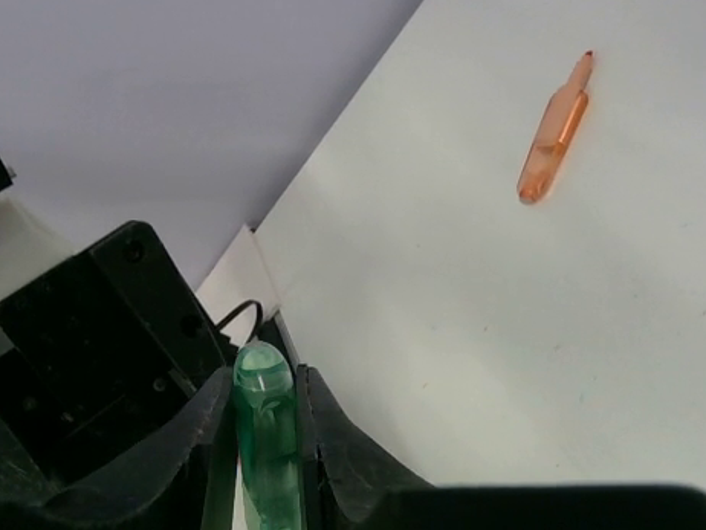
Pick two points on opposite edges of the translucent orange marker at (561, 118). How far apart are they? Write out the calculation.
Actual size ≈ 11.7 cm
Endpoints: (526, 201), (590, 51)
Apparent size = sqrt((590 - 526)^2 + (201 - 51)^2) = 163 px
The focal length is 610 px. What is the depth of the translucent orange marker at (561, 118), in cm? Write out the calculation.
Depth = focal length * actual size / apparent size = 610 * 11.7 / 163 = 43.8 cm
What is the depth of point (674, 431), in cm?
29.8
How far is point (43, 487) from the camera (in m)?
0.189
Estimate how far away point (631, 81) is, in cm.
39.4
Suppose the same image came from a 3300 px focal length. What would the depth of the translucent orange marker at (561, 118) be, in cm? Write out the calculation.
Depth = focal length * actual size / apparent size = 3300 * 11.7 / 163 = 236.9 cm
